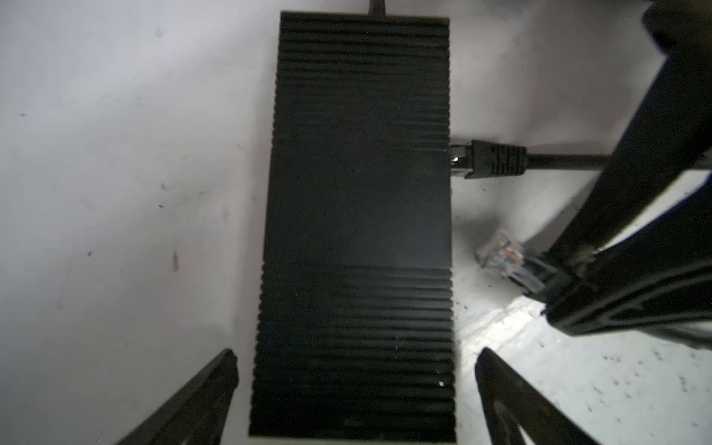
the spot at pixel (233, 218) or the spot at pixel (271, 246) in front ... spot at pixel (271, 246)
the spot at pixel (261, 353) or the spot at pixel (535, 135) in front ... spot at pixel (261, 353)
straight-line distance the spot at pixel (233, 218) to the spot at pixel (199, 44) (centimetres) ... 8.4
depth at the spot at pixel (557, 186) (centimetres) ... 11.6
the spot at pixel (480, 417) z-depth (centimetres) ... 10.5
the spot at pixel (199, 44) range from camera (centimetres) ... 12.5
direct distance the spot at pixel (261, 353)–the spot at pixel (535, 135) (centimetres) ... 14.5
